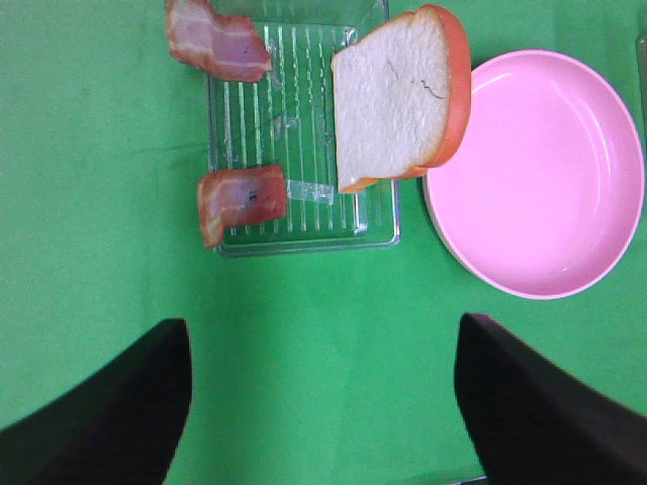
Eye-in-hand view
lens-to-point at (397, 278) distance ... 413 millimeters
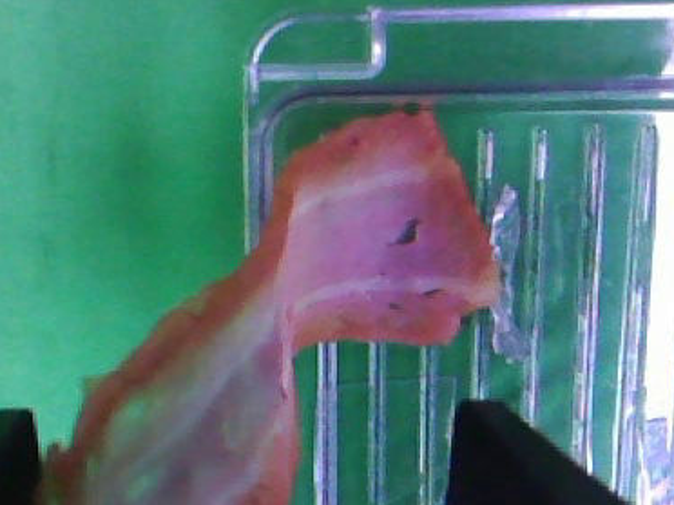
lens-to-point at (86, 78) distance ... 179 millimeters
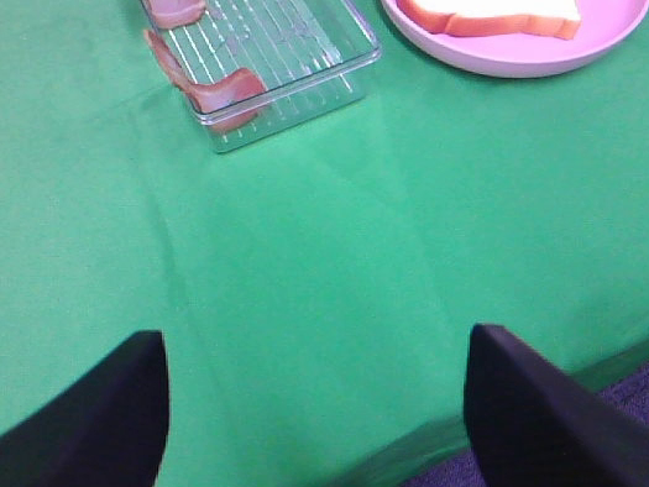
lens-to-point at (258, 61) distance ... 457 millimeters
